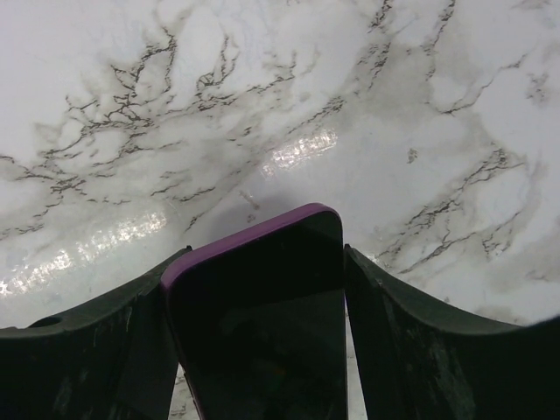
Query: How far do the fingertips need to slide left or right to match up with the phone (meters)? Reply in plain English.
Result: The horizontal offset in the image from the tool tip to the phone is 0.004m left.
